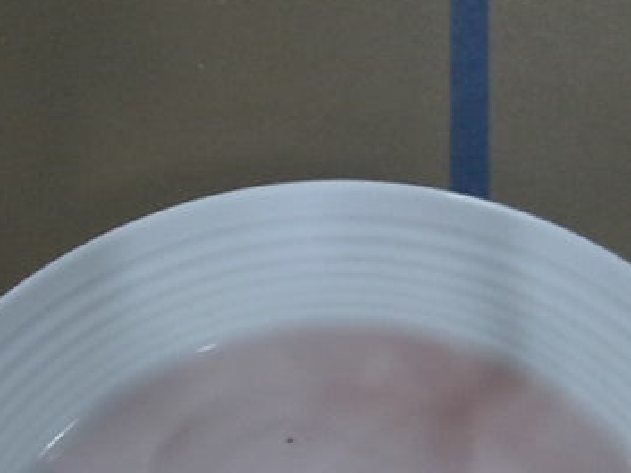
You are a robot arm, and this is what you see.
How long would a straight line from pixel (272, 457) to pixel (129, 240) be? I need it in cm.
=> 5.9cm.
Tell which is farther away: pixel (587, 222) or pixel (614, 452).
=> Pixel (587, 222).
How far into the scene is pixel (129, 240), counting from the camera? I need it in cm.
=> 17.3cm.
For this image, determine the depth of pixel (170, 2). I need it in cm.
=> 22.5cm.
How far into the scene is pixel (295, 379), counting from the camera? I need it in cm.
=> 18.1cm.
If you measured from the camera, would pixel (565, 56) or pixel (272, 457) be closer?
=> Pixel (272, 457).
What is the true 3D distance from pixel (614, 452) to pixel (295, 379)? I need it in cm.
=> 6.9cm.
